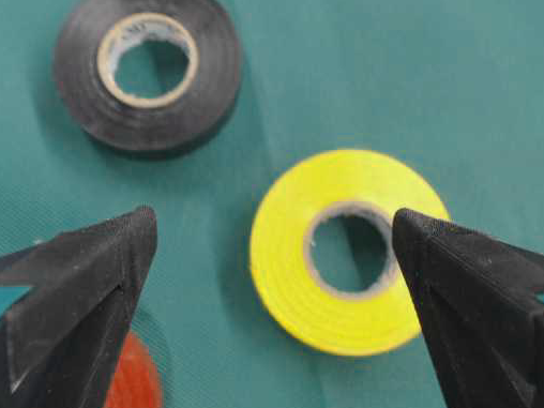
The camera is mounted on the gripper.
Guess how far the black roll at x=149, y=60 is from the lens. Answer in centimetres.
27.2
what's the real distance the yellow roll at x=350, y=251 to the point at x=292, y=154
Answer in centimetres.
4.4
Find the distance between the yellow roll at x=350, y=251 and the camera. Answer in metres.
0.264
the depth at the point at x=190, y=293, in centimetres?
25.8
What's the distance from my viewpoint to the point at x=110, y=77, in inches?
9.9
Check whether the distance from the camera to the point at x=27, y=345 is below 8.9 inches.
Yes
